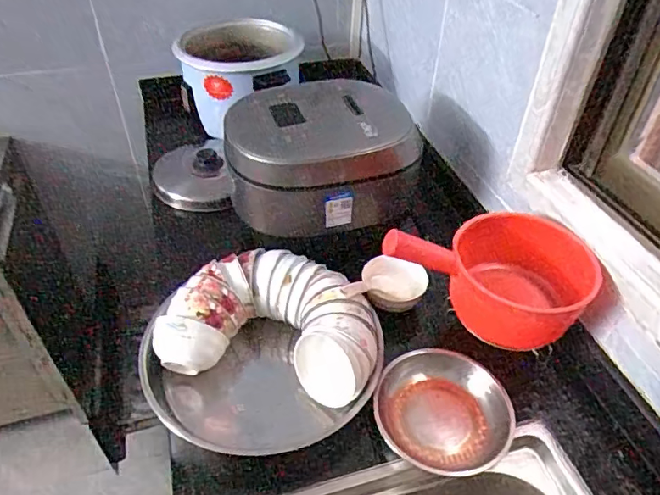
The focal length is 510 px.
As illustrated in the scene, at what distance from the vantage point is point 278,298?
2.529ft

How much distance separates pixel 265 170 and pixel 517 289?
17.22 inches

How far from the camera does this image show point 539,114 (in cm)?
79.0

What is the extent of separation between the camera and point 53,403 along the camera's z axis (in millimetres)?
1457

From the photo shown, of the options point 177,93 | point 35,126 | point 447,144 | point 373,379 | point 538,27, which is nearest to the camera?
point 373,379

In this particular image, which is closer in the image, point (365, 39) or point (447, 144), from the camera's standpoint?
point (447, 144)

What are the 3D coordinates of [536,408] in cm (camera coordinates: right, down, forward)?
(29.5, 23.1, 72.9)

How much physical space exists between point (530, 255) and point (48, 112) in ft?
4.217

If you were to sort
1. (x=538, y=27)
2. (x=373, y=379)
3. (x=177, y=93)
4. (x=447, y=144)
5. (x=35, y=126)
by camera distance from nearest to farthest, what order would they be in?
1. (x=373, y=379)
2. (x=538, y=27)
3. (x=447, y=144)
4. (x=177, y=93)
5. (x=35, y=126)

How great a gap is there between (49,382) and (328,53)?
1268 millimetres

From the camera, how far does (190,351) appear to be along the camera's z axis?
0.688m

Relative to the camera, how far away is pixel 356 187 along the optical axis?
2.640 ft

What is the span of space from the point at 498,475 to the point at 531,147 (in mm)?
498

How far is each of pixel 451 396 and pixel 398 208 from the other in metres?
0.308

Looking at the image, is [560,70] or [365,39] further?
[365,39]

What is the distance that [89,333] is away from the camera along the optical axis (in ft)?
4.937

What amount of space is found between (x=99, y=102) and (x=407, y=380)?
115.3cm

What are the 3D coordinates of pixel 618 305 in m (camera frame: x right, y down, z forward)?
(0.387, 0.078, 0.685)

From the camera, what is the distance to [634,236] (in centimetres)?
70.8

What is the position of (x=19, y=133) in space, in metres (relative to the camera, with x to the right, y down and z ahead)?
(-0.846, -0.311, 1.390)

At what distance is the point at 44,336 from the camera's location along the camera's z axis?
1462 millimetres

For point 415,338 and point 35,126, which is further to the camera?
point 35,126

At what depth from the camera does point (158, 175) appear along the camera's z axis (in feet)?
3.696
